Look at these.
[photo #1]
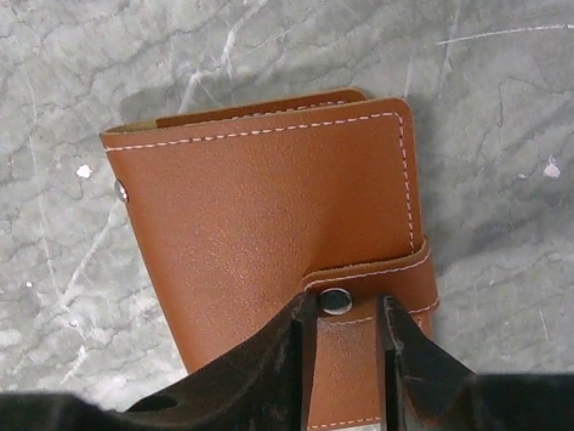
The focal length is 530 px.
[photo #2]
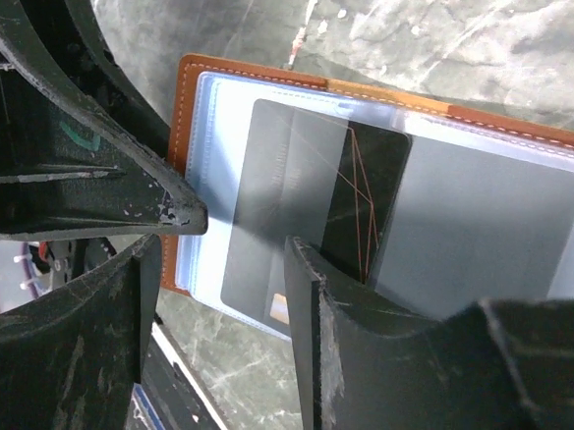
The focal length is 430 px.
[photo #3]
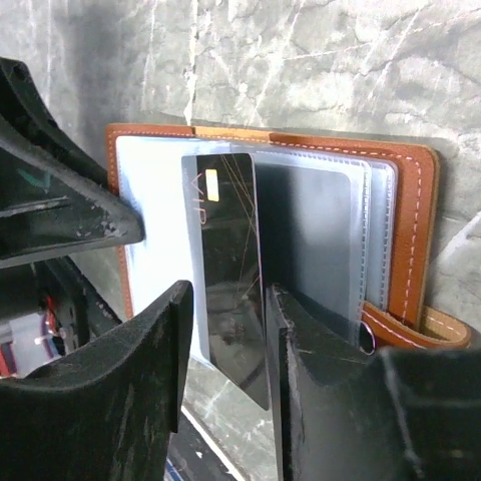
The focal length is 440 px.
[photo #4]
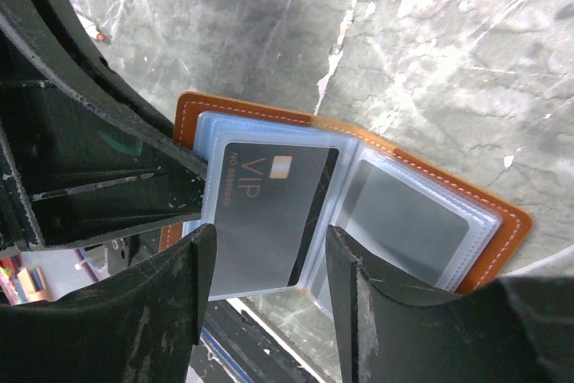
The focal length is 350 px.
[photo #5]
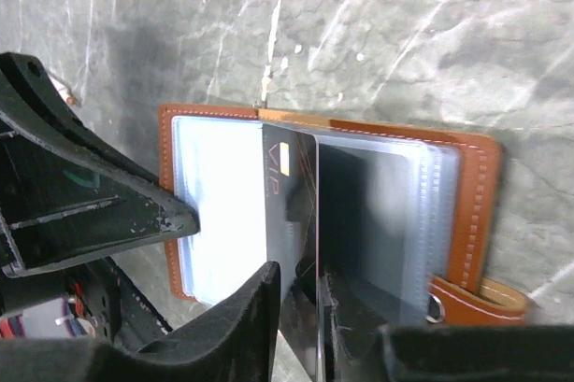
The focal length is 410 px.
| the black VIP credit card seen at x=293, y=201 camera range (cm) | 14.0 |
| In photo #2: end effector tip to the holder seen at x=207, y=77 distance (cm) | 6.2 |
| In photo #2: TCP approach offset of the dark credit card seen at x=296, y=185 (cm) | 1.6 |
